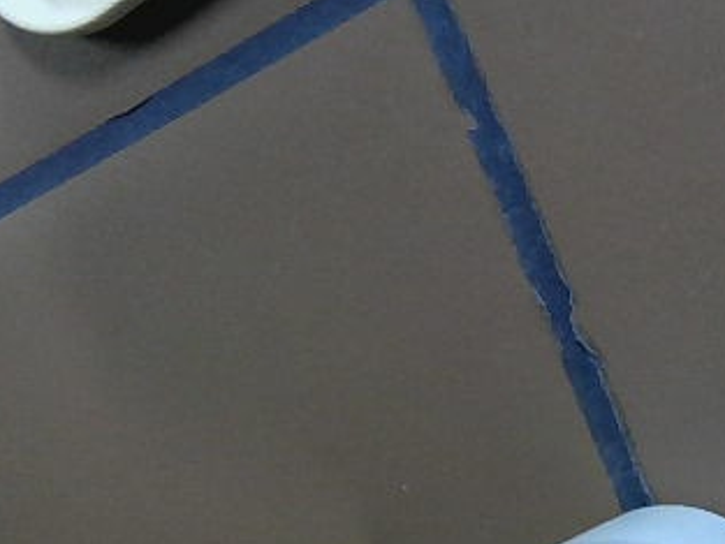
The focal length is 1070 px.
The photo places the point at 564,290 at a depth of 27.0 centimeters.
The point at 457,244 and the point at 564,290 sit about 3.1 centimeters from each other.
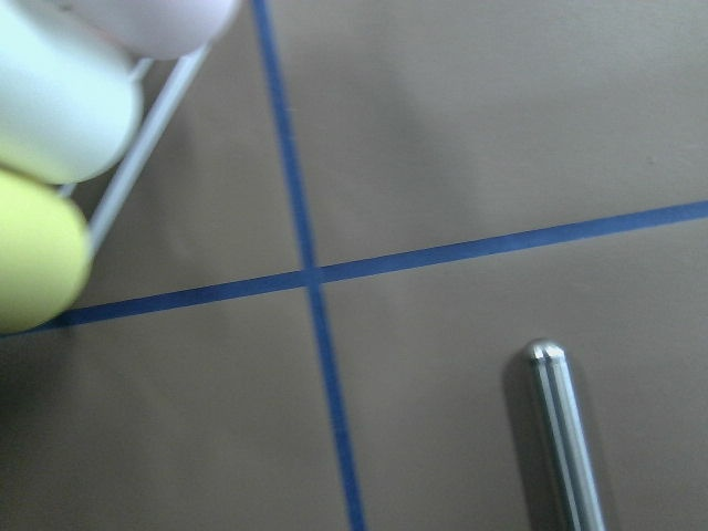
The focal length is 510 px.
The photo places the point at 37,199 at a depth of 21.4 centimeters.
The point at 512,165 and the point at 59,168 sit about 23.3 centimeters from each other.
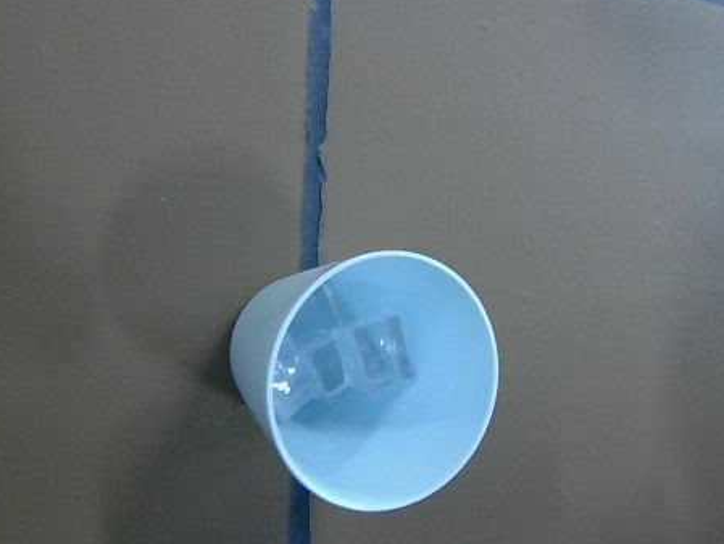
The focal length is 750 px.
The photo places the point at 244,217 at a depth of 29.0 centimeters.
The point at 37,197 and the point at 700,391 sit about 33.3 centimeters from each other.
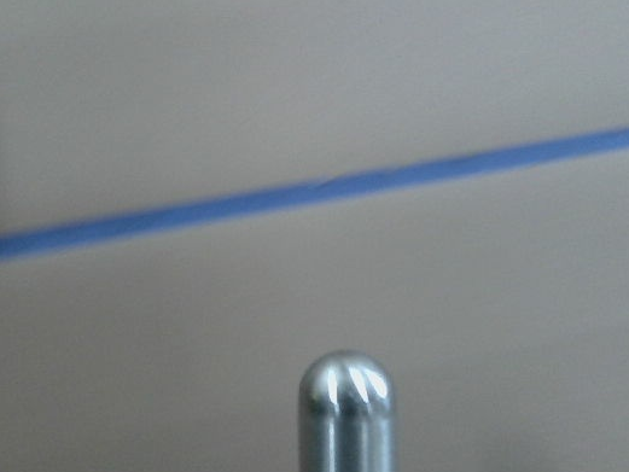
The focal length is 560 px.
The photo places the point at 151,139 at a depth of 22.3 centimeters.
The point at 414,456 and the point at 151,139 sit about 16.6 centimeters from each other.
